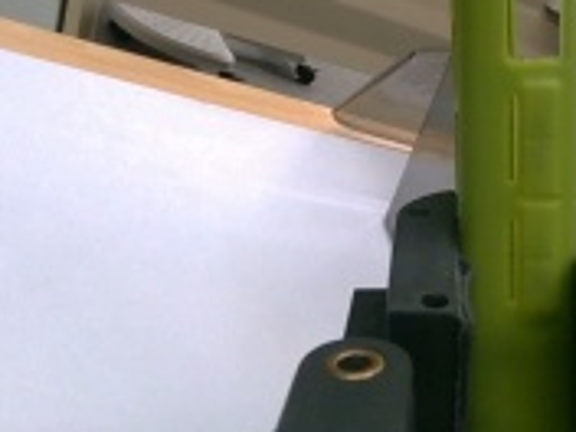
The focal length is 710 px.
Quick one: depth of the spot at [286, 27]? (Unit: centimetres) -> 149.7 cm.
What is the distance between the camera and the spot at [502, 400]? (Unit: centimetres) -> 8.8 cm.
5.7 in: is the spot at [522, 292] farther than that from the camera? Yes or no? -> No.
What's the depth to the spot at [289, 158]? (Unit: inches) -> 15.9 in.
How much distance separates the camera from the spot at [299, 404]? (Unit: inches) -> 2.6 in.
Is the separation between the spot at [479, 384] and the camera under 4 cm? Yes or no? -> No.
